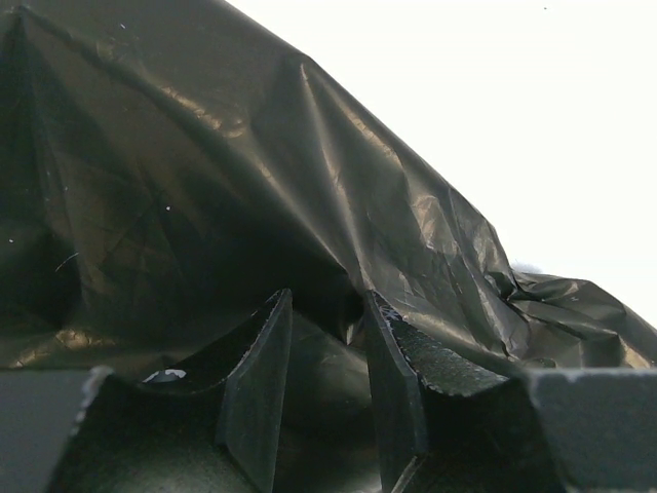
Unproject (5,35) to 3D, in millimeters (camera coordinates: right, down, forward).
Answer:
(-100, -67, 122)

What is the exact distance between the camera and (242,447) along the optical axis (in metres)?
0.078

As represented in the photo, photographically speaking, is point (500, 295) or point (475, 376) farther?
point (500, 295)

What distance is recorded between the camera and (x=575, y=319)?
0.181 metres

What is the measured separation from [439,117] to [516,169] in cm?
4.8

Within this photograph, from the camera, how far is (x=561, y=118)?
7.48 inches

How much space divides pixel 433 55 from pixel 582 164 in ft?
0.318

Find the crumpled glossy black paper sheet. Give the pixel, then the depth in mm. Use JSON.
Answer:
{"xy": [205, 185], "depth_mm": 138}

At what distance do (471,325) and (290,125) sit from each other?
0.110 m

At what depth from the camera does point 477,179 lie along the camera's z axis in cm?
18.4

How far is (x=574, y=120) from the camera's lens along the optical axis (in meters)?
0.192

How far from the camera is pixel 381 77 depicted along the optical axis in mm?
164

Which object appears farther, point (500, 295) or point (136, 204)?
point (500, 295)

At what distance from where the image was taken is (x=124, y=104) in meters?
0.132

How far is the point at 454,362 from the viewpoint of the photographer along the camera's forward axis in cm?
8.1

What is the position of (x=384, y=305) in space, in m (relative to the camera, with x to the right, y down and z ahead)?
(0.017, 0.016, 0.125)

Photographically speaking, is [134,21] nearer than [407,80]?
Yes

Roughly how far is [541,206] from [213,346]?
6.87 inches
